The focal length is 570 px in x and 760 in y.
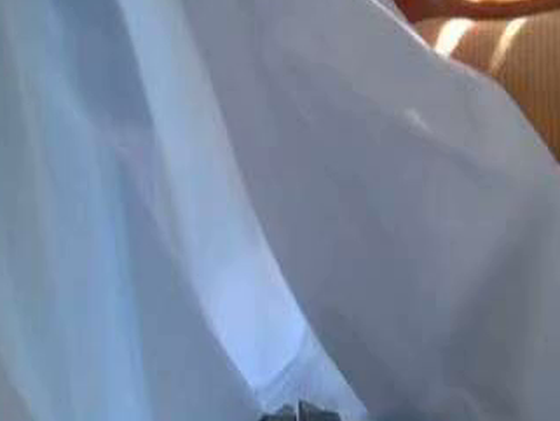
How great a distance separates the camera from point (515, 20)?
4.921 ft

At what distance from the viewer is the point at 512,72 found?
1.442 m

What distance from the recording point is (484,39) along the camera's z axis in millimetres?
1519

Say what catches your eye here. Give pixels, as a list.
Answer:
- bag [220, 161]

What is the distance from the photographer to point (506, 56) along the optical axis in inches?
57.83
